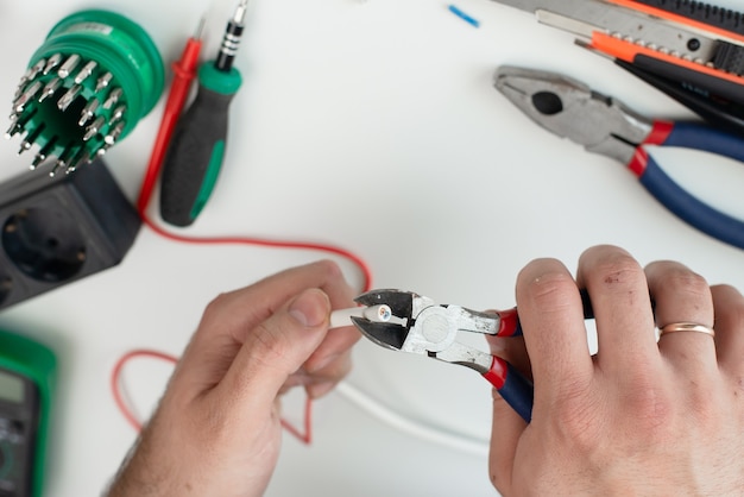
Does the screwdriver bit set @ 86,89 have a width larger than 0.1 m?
no
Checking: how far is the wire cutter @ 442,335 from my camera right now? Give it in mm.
573 mm
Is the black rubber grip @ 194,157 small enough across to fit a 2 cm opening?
no
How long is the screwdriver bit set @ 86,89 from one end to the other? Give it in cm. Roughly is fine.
10 cm
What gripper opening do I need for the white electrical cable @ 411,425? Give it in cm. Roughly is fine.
1 cm
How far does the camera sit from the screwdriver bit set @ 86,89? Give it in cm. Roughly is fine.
61 cm
